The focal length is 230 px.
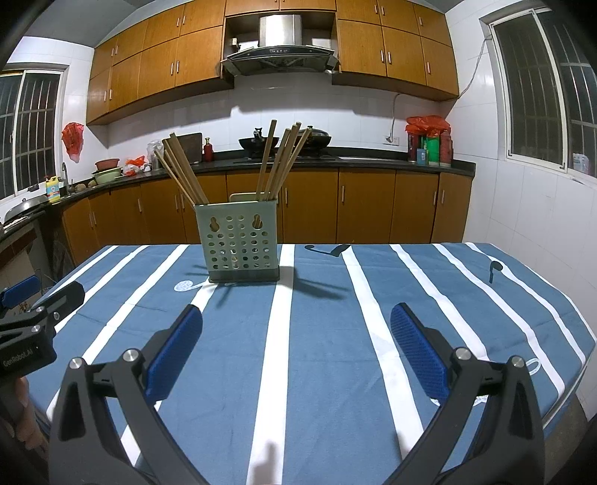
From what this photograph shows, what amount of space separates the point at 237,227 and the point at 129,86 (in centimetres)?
223.5

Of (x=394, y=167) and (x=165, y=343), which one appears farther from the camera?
(x=394, y=167)

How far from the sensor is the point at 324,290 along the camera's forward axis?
376 millimetres

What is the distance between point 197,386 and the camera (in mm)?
197

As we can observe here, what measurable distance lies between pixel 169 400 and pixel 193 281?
0.820ft

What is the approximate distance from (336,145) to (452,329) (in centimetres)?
196.1

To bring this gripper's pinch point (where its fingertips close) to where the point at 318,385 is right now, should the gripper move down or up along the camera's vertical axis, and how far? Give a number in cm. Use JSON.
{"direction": "down", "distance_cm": 11.4}

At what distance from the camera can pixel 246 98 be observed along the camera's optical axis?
176.2cm

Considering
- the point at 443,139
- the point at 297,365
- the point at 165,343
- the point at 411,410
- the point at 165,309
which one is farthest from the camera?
the point at 443,139

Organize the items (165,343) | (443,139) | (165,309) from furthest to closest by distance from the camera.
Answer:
(443,139), (165,309), (165,343)

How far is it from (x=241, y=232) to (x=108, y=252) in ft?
1.568

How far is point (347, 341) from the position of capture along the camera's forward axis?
267mm

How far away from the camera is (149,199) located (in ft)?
5.008

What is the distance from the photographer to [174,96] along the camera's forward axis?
61.97 inches

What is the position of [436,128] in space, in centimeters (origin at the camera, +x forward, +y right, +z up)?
(160.7, 126.3, 104.4)

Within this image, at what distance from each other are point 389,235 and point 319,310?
1.505m

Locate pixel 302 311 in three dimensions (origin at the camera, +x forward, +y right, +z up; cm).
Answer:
(32.6, 0.7, -10.0)

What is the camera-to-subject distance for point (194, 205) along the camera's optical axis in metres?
0.338

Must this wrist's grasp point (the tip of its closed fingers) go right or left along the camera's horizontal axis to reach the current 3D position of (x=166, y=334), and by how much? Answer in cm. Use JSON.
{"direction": "left", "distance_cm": 5.6}

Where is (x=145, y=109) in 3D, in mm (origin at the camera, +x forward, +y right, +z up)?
(1705, -1593, 1404)

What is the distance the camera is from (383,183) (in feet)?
4.943

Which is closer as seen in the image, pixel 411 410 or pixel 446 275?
pixel 411 410

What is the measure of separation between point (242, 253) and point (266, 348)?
0.570 feet

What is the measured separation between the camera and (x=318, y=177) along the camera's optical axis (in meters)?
1.496

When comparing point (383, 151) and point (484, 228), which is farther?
point (383, 151)

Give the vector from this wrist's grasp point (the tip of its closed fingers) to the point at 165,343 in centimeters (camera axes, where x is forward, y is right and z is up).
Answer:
(-5.5, -5.3, -0.3)

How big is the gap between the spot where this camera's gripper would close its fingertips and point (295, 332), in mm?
176
